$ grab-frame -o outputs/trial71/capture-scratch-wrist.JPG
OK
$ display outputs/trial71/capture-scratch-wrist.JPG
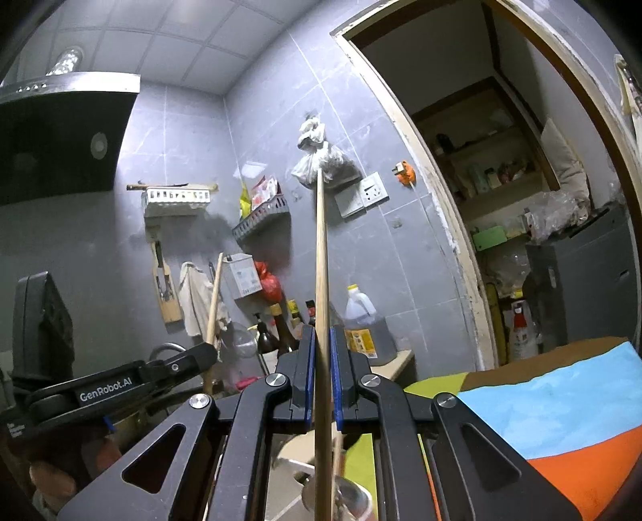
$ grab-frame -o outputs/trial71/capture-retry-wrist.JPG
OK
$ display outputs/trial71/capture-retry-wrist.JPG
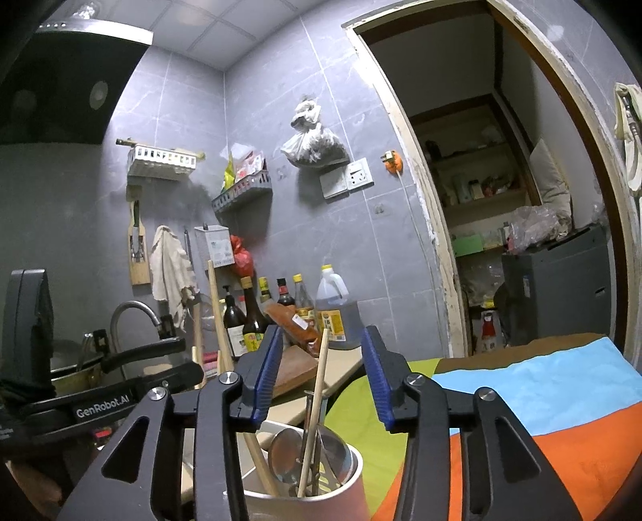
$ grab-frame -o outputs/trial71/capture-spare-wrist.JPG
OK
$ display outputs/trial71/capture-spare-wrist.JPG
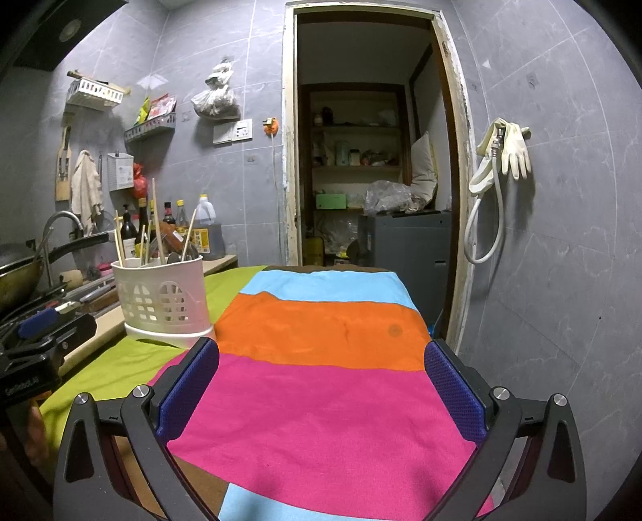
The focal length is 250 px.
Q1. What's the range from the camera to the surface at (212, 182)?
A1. Roughly 891 mm.

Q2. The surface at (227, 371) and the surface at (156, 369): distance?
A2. Roughly 102 mm.

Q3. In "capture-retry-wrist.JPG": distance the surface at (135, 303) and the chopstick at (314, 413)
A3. Roughly 536 mm.

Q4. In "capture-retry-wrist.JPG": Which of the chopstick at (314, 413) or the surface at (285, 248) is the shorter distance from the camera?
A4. The chopstick at (314, 413).

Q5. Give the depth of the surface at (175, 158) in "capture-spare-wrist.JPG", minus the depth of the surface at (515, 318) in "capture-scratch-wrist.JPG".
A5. -304 mm.

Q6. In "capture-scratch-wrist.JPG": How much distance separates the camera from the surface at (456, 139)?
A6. Roughly 1552 mm.

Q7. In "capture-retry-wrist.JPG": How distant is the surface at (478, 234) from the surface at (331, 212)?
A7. Roughly 1326 mm.

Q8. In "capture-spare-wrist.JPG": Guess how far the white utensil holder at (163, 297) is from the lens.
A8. Roughly 296 mm.

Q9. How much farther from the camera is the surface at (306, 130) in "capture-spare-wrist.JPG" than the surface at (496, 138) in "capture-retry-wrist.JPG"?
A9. 565 mm.

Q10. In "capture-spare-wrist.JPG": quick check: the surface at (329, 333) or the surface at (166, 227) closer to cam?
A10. The surface at (329, 333).

